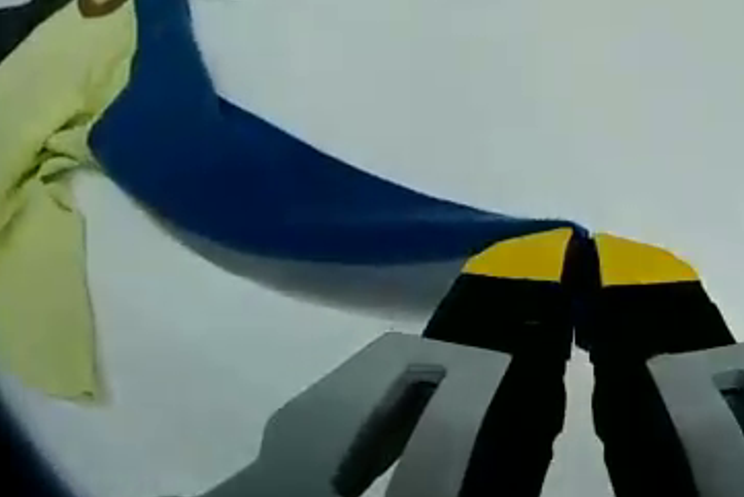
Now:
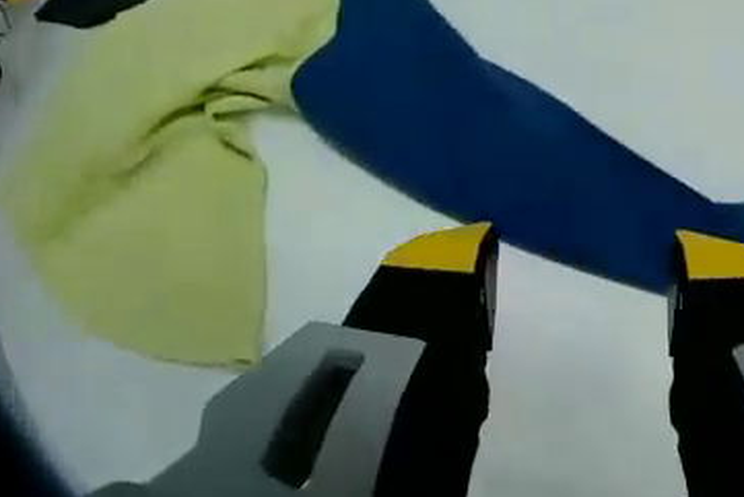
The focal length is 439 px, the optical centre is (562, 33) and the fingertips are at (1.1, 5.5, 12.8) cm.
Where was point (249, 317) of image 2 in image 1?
[86, 358]
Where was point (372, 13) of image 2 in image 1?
[156, 58]
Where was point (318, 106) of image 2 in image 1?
[107, 162]
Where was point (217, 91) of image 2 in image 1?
[45, 152]
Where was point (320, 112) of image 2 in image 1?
[109, 167]
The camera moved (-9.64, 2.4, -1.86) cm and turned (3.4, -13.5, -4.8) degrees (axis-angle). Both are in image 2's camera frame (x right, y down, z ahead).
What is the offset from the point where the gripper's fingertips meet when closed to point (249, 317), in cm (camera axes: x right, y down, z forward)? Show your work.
Same point in image 1: (86, 358)
Lens distortion: too large to triangulate
Depth ≈ 12.9 cm
Right of the camera ≈ -14.3 cm
Down from the camera ≈ 12.9 cm
Offset = (right, down, depth) - fingertips = (-14.3, 12.9, 12.9) - (1.1, 5.5, 12.8) = (-15.4, 7.4, 0.1) cm
If I closed now, would that point be between the fingertips? no
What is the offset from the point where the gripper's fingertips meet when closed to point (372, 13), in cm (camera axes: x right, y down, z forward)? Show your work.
Same point in image 1: (156, 58)
Lens distortion: too large to triangulate
Depth ≈ 27.7 cm
Right of the camera ≈ -12.9 cm
Down from the camera ≈ -1.4 cm
Offset = (right, down, depth) - fingertips = (-12.9, -1.4, 27.7) - (1.1, 5.5, 12.8) = (-14.0, -6.9, 14.9) cm
If I closed now, would that point be between the fingertips? no
